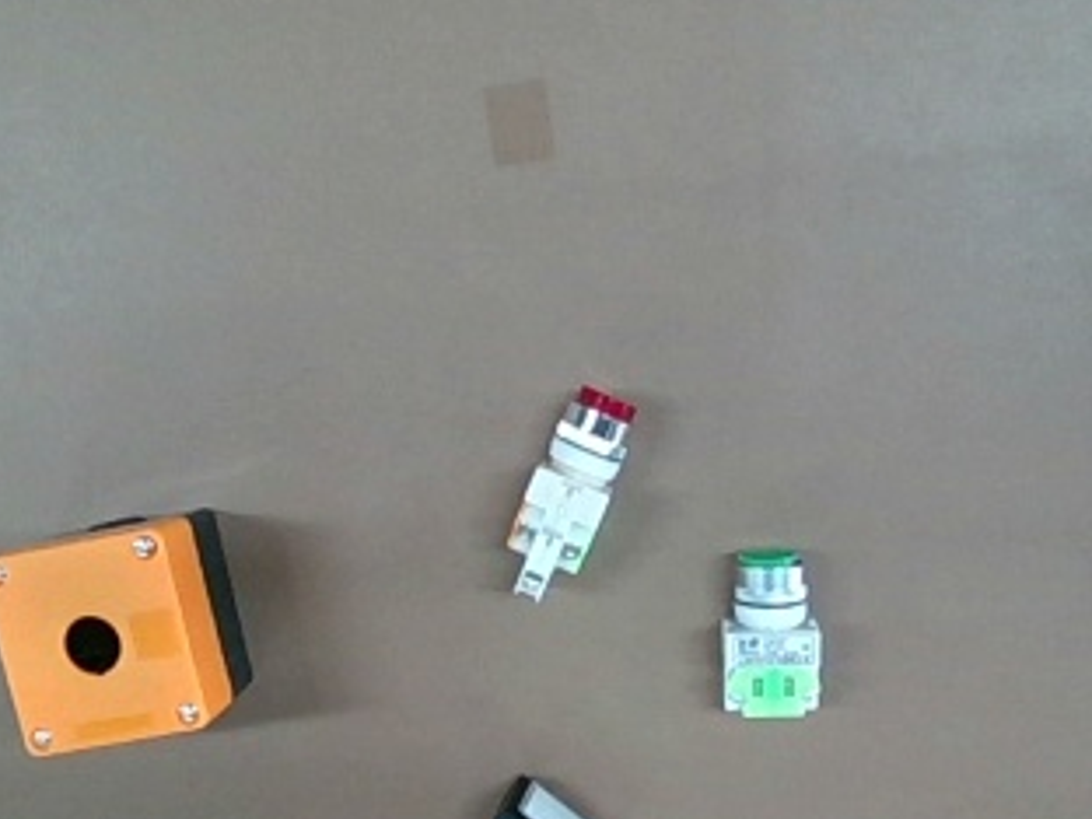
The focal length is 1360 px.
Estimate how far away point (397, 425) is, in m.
0.545
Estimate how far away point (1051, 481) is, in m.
0.543
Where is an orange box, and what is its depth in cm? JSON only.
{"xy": [117, 624], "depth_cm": 50.0}
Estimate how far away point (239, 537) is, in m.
0.556
